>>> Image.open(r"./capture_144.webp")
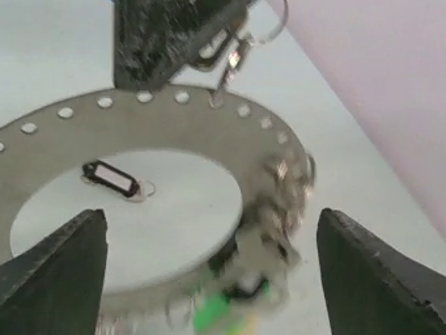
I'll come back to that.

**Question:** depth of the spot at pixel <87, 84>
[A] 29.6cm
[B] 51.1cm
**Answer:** B

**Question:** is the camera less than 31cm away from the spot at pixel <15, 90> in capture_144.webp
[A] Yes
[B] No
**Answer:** B

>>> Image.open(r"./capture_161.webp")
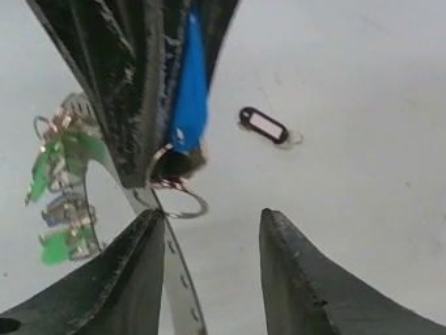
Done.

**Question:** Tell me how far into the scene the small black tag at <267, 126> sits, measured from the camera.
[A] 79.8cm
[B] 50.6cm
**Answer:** B

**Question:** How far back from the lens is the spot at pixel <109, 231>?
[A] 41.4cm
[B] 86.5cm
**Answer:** A

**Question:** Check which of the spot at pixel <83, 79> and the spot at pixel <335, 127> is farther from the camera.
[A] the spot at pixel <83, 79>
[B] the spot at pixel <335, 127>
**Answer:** B

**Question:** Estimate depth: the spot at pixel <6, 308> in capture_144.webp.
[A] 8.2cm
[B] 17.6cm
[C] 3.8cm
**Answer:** A

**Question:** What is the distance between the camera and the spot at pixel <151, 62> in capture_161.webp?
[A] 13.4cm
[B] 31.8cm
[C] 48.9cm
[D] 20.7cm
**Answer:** A

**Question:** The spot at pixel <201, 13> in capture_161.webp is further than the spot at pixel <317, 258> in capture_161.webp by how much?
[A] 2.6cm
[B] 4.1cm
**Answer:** A

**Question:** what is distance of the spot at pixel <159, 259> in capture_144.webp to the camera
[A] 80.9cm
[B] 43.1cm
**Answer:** B

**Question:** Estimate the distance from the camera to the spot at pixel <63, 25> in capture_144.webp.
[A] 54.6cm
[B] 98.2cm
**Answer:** A

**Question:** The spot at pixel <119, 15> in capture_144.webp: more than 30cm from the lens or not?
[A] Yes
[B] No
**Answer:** B

